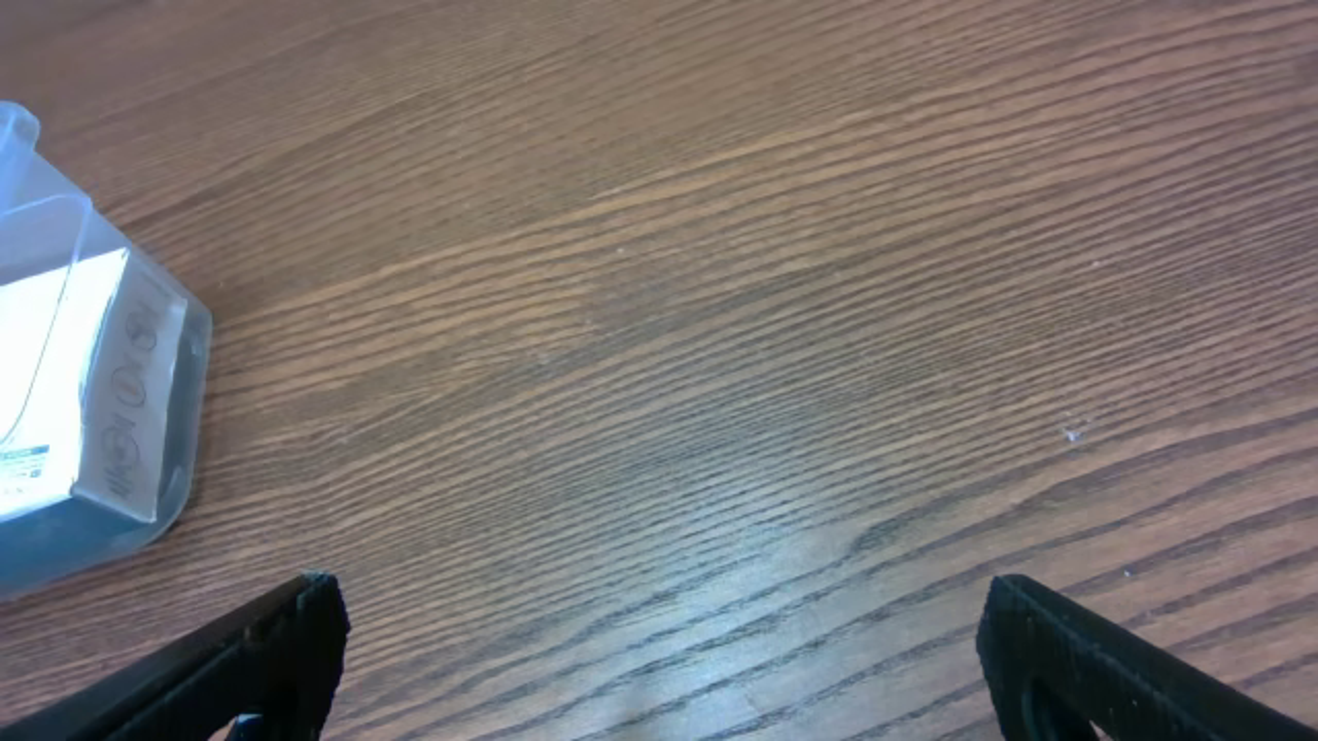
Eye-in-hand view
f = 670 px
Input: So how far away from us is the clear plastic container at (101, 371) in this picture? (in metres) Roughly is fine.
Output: 0.22
